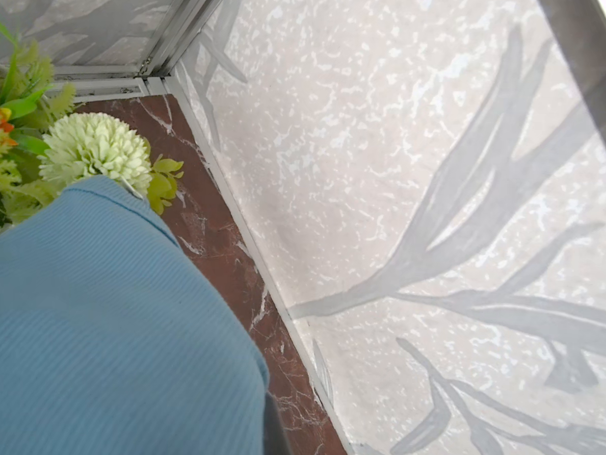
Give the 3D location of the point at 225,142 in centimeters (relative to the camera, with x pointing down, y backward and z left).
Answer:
(-11.3, -47.4, 11.3)

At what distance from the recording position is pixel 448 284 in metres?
0.387

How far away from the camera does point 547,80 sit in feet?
0.973

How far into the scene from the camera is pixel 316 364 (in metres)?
0.491

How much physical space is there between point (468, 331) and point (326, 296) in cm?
16.1

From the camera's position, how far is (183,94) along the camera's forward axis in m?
0.473

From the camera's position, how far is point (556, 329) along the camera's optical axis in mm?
353

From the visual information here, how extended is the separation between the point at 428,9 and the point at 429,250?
0.211 meters

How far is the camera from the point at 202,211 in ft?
1.384

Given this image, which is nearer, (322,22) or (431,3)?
(431,3)

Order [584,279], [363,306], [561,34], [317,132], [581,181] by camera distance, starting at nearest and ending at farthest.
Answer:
[561,34]
[581,181]
[584,279]
[317,132]
[363,306]

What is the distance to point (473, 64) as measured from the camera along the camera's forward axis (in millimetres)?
314

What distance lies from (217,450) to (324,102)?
0.363 m

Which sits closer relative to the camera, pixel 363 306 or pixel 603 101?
pixel 603 101

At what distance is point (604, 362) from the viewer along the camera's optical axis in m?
0.343

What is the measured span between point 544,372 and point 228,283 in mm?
328

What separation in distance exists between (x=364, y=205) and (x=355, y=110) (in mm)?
98

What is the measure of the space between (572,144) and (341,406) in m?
0.397

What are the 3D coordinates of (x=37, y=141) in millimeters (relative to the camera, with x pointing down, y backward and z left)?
(-43, -162, 142)

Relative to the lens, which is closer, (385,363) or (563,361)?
(563,361)

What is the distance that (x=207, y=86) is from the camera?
0.458 meters

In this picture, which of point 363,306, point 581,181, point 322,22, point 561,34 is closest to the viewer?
point 561,34

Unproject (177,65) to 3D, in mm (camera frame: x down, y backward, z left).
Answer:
(-219, -467, 183)
